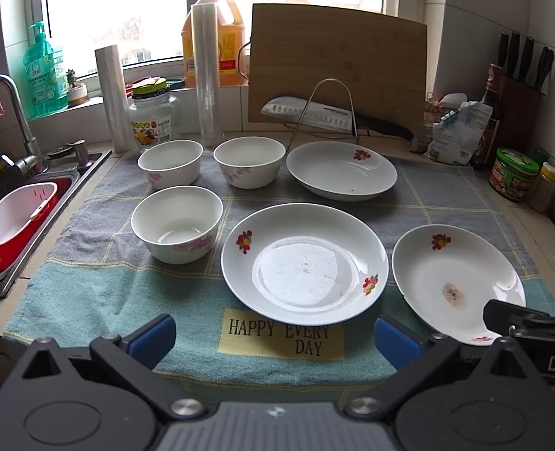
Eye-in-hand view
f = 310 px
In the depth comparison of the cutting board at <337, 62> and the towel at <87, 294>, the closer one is the towel.
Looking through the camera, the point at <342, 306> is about 29.2 cm away.
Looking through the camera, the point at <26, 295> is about 29.3 cm away.
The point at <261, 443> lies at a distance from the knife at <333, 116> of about 56.6 cm.
